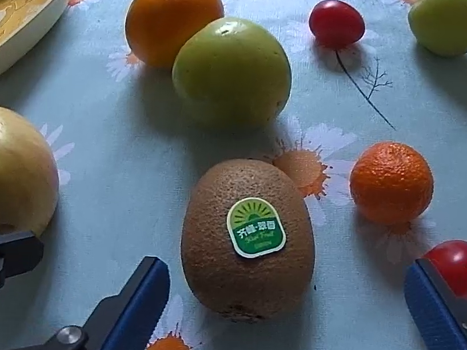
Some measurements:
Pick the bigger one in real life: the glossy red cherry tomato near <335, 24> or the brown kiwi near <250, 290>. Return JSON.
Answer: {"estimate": "brown kiwi"}
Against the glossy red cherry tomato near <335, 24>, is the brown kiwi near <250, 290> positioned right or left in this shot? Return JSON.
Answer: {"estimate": "left"}
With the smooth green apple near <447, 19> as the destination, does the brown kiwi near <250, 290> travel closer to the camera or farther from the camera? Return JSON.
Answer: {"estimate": "farther"}
